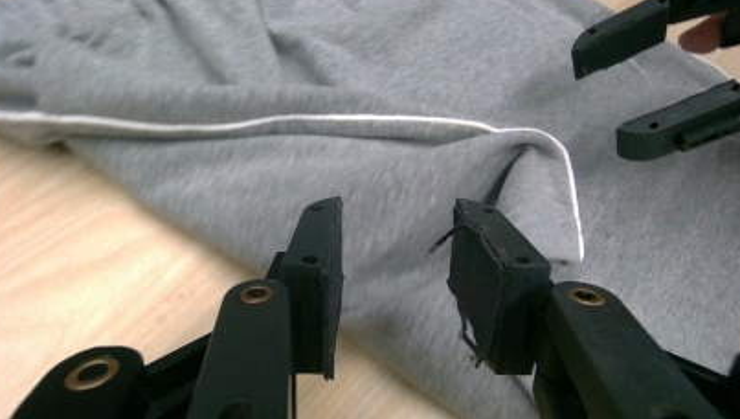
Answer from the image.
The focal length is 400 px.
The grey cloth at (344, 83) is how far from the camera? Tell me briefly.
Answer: I'd estimate 20.8cm.
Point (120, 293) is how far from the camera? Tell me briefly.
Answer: I'd estimate 14.9cm.
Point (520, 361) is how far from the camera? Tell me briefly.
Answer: I'd estimate 8.1cm.
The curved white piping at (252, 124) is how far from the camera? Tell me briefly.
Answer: I'd estimate 17.9cm.
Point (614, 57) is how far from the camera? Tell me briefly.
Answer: I'd estimate 19.3cm.
